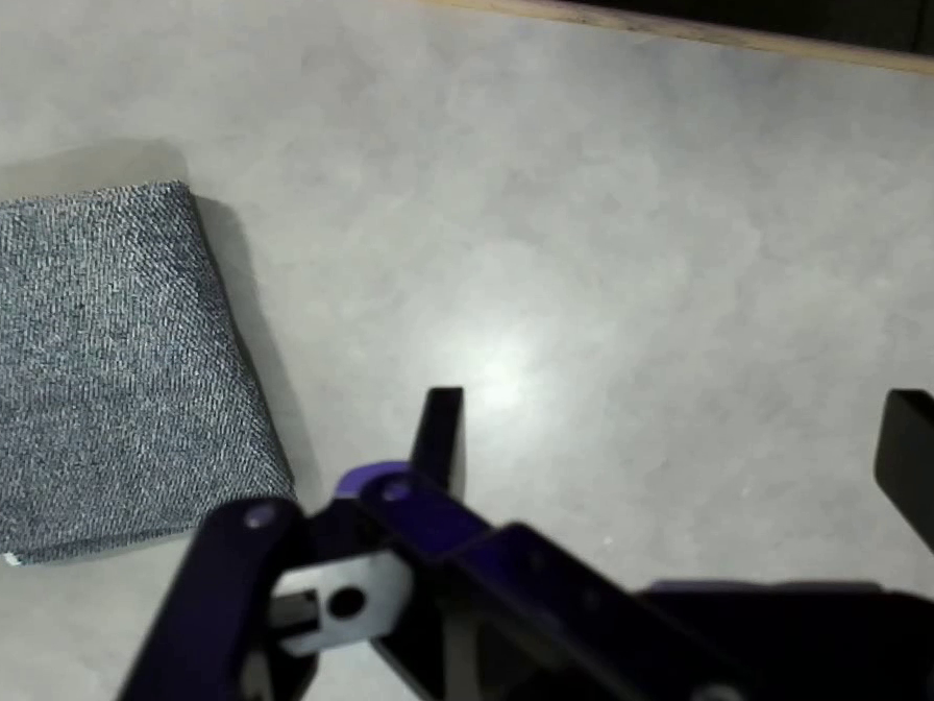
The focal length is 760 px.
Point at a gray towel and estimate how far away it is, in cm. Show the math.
Pixel: (50, 311)
Endpoints: (12, 201), (130, 542)
Apparent size = sqrt((130 - 12)^2 + (542 - 201)^2) = 361 px
Actual size: about 24.6 cm
Depth = focal length * actual size / apparent size = 760 * 24.6 / 361 = 51.8 cm
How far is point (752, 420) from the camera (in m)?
0.622
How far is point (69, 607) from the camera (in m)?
0.596
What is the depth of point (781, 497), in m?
0.654
